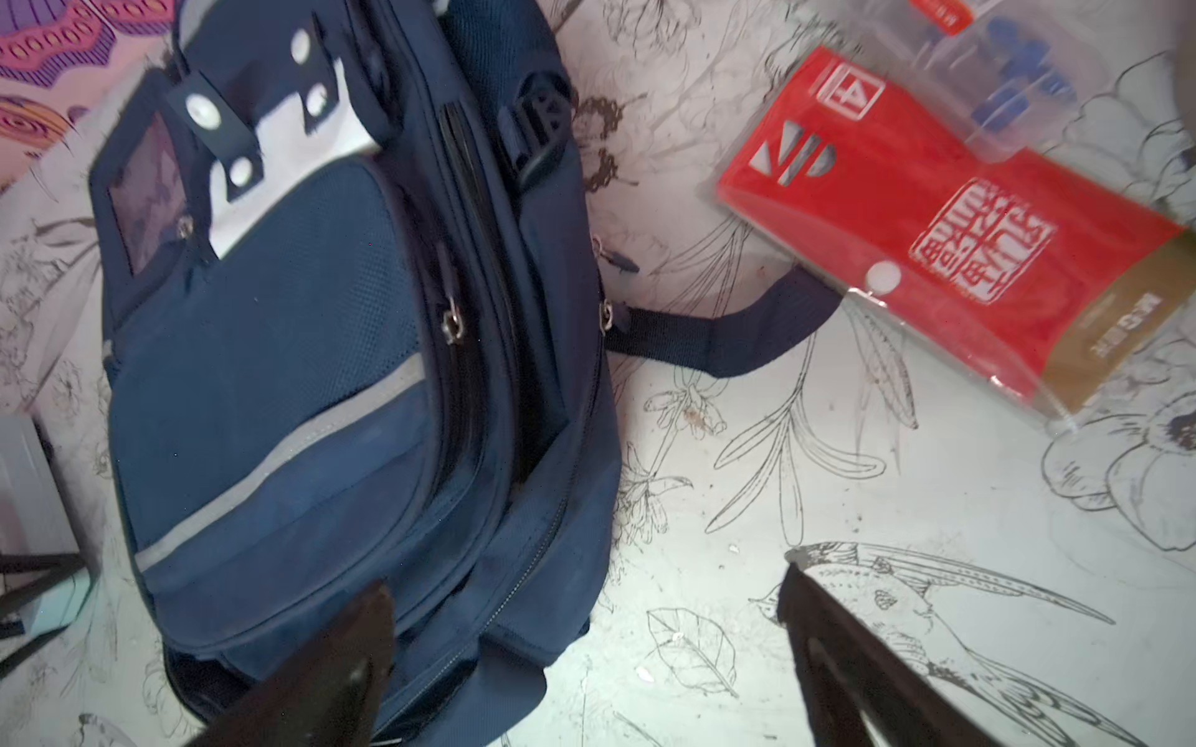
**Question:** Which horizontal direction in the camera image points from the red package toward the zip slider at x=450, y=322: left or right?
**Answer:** left

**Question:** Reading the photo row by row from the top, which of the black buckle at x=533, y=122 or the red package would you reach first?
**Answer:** the black buckle

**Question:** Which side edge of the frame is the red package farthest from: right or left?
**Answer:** left

